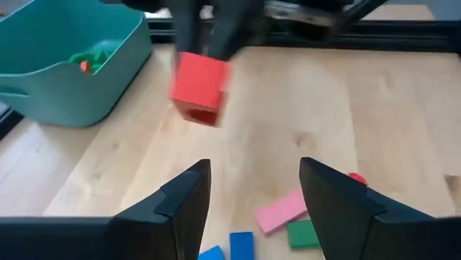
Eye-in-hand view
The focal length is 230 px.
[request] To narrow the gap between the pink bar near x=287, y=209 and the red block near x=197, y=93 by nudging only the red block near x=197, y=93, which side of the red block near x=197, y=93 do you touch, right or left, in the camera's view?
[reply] left
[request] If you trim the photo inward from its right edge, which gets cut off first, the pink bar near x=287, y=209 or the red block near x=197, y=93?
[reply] the pink bar
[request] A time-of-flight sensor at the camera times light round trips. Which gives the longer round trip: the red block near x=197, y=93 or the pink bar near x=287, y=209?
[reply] the pink bar
